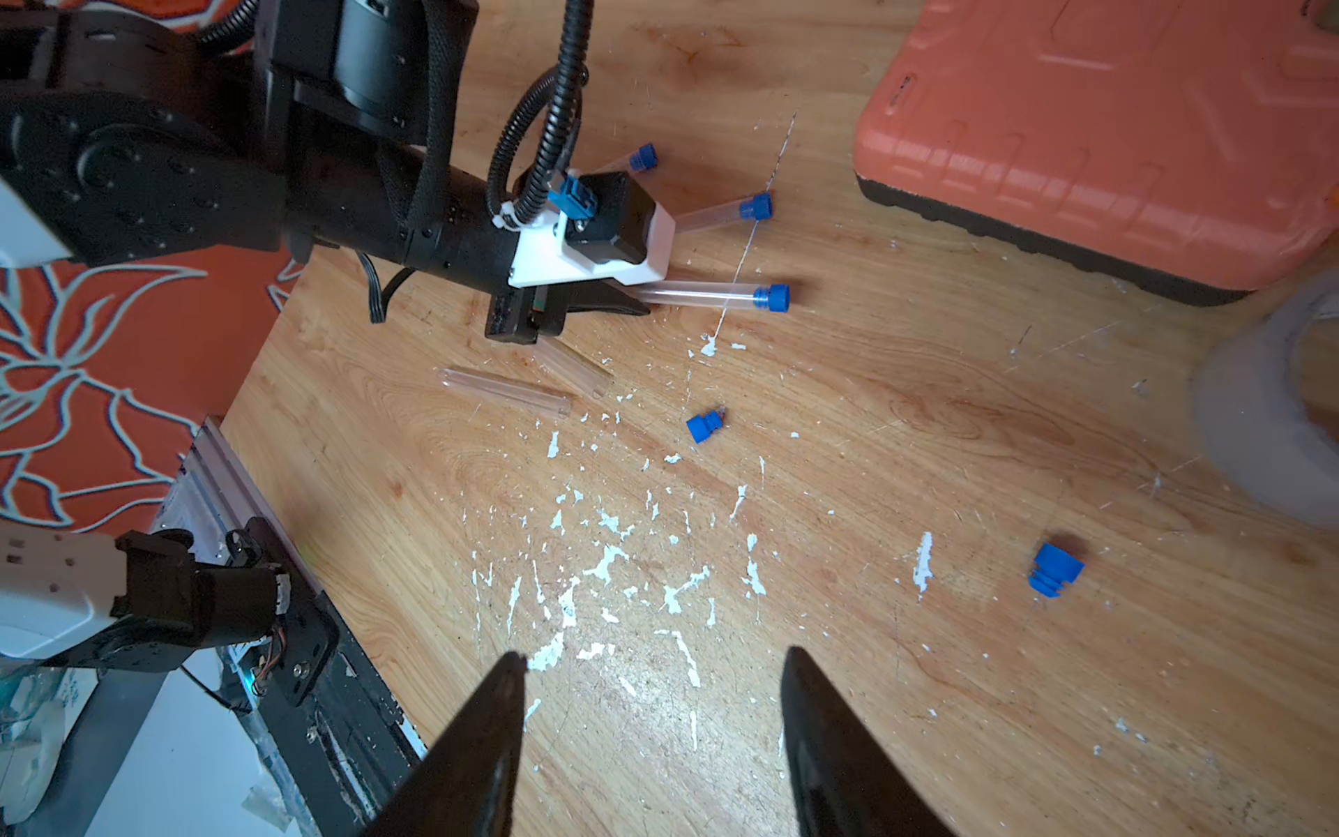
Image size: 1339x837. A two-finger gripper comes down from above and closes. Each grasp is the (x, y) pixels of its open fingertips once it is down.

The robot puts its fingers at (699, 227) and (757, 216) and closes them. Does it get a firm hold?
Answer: No

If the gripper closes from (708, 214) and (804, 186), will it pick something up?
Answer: No

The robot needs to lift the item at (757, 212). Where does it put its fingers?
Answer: [[731, 227], [785, 202]]

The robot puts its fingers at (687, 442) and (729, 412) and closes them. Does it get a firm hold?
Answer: Yes

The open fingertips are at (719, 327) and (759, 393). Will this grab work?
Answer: No

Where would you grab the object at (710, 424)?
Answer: [[699, 404], [718, 453]]

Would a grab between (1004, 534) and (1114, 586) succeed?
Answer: Yes

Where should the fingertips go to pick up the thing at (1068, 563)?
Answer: [[1004, 547], [1096, 600]]

